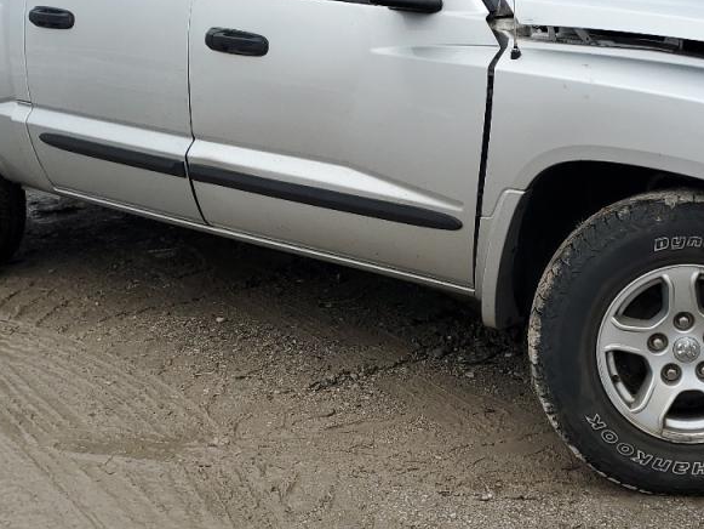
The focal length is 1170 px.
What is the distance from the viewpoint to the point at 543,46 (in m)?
3.18

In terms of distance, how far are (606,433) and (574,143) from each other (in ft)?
2.58

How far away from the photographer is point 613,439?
3.14 meters

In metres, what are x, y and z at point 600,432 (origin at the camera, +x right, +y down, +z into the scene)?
(0.67, 0.45, 3.15)

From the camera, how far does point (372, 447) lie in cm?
364

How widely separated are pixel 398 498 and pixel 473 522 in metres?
0.25

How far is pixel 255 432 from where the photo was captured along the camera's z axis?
3.79 m

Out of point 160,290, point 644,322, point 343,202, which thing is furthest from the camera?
point 160,290

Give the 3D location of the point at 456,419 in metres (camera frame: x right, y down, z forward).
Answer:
(0.34, 0.50, 3.80)

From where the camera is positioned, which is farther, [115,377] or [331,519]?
[115,377]

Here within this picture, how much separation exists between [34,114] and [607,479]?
8.75 feet

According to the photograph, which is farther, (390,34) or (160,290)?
(160,290)

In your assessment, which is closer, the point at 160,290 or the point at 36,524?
the point at 36,524

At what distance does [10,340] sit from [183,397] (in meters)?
0.96

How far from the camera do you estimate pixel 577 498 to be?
326 centimetres

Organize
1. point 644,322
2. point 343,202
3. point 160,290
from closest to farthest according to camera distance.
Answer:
point 644,322
point 343,202
point 160,290

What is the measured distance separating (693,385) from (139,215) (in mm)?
2313

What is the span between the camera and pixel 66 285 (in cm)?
526

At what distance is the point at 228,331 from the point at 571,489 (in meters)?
1.73

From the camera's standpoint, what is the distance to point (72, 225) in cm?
616

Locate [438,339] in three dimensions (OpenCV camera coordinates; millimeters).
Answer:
(326, 278, 4415)

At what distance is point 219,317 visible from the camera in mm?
4742

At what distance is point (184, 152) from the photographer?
13.5ft
